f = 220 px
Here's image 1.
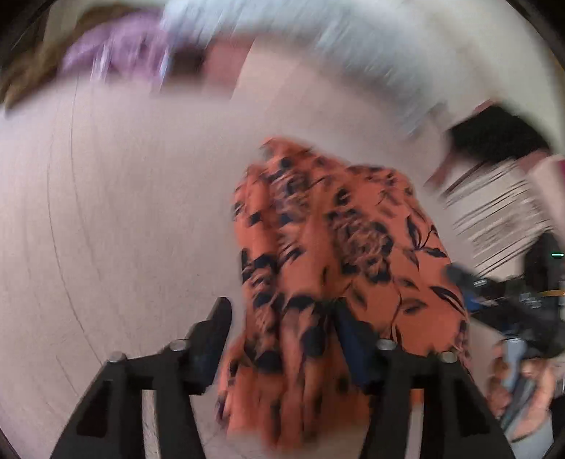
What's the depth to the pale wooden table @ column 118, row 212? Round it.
7 inches
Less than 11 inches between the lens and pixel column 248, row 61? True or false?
False
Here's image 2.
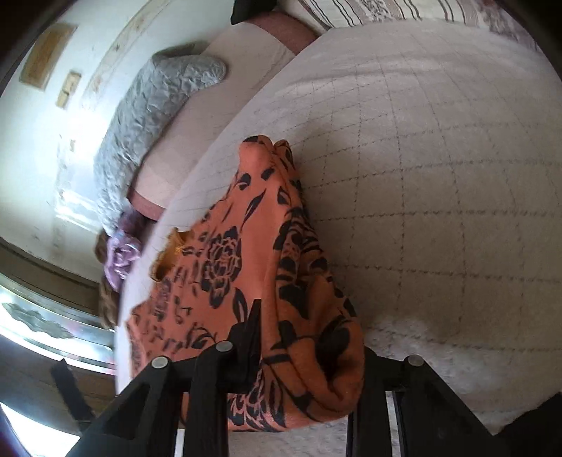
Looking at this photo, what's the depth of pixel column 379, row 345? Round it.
4 inches
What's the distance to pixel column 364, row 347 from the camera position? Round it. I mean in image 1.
3 inches
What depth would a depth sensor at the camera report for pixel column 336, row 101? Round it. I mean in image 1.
16 inches
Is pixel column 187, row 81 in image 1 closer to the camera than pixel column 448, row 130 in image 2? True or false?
False
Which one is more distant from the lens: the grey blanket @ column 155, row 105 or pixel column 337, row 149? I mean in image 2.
The grey blanket @ column 155, row 105
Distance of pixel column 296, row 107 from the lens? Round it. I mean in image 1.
17 inches
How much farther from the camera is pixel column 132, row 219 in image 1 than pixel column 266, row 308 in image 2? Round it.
4 inches
